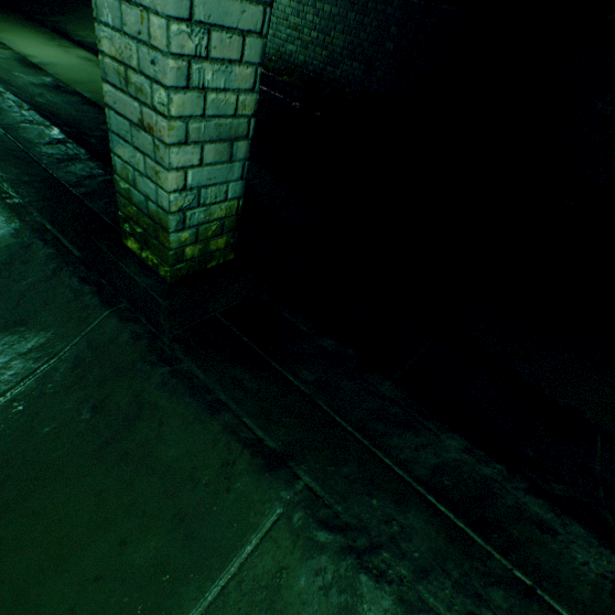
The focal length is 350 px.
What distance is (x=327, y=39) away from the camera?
5.72 metres

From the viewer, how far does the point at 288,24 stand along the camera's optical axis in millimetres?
6031

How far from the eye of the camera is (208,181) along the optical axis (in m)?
1.52

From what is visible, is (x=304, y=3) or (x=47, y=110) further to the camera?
(x=304, y=3)

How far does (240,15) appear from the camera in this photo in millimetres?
1211

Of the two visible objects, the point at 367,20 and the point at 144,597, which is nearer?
the point at 144,597

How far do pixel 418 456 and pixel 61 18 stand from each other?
1226cm

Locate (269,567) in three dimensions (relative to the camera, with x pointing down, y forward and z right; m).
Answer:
(0.91, 1.23, -0.13)

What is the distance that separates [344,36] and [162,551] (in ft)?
22.2

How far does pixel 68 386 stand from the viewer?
5.29ft

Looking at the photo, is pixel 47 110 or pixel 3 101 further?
pixel 47 110

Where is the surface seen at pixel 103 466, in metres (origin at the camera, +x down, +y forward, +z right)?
(0.65, 1.43, -0.84)

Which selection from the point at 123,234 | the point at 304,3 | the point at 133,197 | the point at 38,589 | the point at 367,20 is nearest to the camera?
the point at 38,589

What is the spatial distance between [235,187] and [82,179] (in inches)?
68.3

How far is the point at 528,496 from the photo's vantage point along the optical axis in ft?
5.17

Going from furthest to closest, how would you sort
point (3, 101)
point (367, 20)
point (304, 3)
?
point (304, 3) > point (367, 20) > point (3, 101)

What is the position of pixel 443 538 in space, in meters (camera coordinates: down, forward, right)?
(0.88, 1.35, 0.52)

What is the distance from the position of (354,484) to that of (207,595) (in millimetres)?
637

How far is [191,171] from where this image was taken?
4.66 feet

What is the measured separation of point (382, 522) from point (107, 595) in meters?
1.00

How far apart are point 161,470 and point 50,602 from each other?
0.50 m

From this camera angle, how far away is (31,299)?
1859 millimetres

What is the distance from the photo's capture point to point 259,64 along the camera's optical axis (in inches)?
54.3
